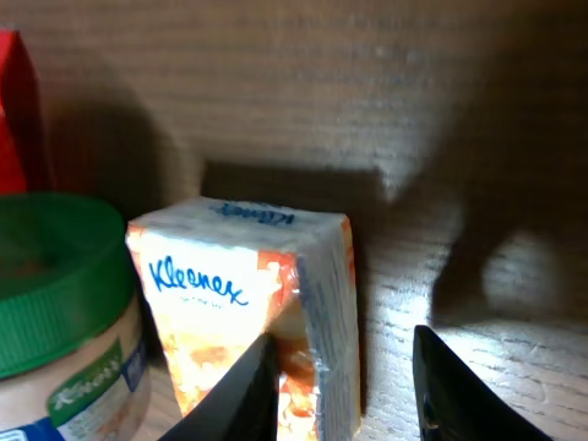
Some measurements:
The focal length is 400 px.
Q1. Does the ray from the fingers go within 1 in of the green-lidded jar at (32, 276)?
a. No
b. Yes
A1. a

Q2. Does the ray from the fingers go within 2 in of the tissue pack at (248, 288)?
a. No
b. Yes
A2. b

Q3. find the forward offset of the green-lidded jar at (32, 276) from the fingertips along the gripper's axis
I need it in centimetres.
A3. 1.5 cm

